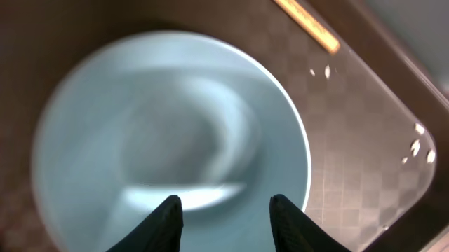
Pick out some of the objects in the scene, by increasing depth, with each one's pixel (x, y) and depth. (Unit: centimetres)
- wooden stick: [304, 18]; 13.6 cm
- light blue bowl: [147, 118]; 14.0 cm
- brown checkered tray: [370, 166]; 14.6 cm

